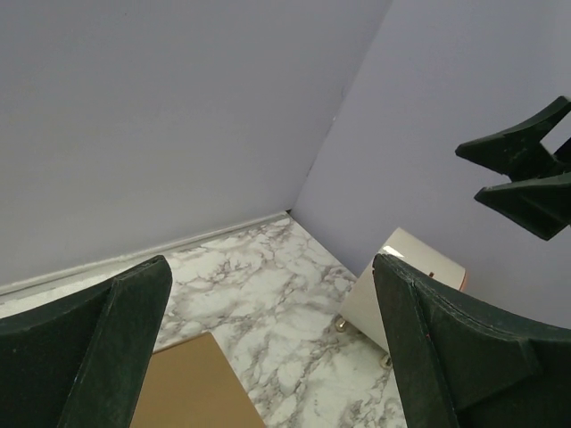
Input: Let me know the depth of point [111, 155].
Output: Approximately 23.0 in.
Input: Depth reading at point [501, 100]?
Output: The depth is 28.8 in.
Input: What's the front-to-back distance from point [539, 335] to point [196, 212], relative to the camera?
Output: Approximately 30.4 in.
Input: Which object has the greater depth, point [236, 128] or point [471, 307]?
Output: Looks like point [236, 128].
